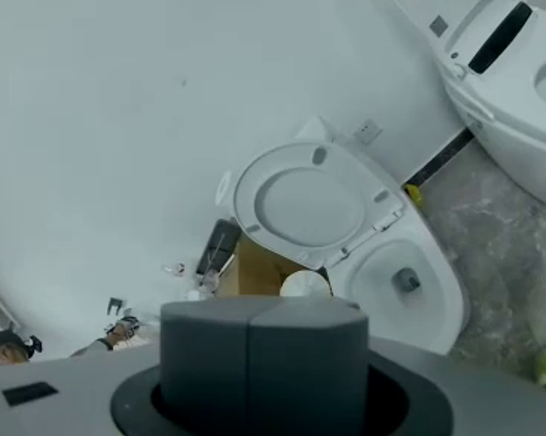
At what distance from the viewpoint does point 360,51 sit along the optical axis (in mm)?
550

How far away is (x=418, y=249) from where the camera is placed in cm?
52.5

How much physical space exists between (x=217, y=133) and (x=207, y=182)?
0.691 ft

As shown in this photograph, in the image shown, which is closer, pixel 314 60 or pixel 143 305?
pixel 314 60

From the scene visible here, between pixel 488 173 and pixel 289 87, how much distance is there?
2.786ft

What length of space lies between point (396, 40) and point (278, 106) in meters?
0.42

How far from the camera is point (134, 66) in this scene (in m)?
0.54

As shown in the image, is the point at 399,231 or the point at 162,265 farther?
the point at 162,265

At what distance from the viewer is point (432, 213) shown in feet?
2.82

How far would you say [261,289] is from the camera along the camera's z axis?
0.78 m

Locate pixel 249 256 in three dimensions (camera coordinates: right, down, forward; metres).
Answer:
(-0.092, 0.148, 0.851)

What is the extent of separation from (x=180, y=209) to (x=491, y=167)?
1.32 m

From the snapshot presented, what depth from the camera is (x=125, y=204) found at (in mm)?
898

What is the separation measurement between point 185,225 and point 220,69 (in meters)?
0.68

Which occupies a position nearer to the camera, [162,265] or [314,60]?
[314,60]

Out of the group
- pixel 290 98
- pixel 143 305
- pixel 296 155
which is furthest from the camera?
pixel 143 305

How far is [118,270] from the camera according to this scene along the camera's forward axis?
1.23 meters

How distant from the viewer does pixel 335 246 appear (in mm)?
676

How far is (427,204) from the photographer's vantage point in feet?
2.92

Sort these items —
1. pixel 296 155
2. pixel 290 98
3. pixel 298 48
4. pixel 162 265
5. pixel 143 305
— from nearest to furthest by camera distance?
pixel 296 155 < pixel 298 48 < pixel 290 98 < pixel 162 265 < pixel 143 305

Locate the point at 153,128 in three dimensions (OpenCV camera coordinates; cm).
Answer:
(-40.2, -30.0, 68.6)

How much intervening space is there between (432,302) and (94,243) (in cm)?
153.2

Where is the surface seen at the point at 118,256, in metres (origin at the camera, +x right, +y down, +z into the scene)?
(-0.876, 0.217, 1.134)
